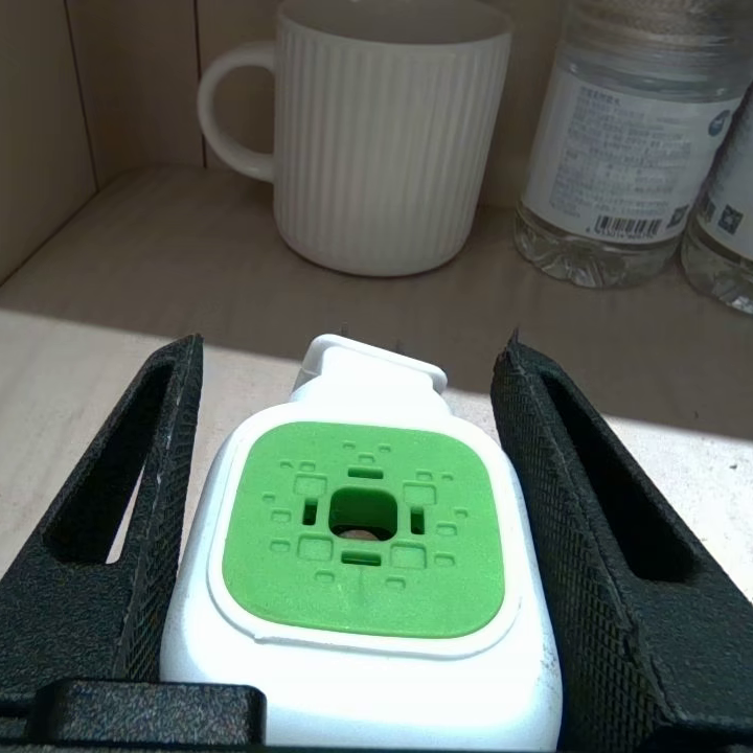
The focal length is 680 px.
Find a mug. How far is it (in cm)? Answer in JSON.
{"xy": [388, 66], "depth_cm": 23.4}
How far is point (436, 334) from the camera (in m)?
0.262
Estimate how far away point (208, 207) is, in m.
0.335
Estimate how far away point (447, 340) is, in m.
0.259
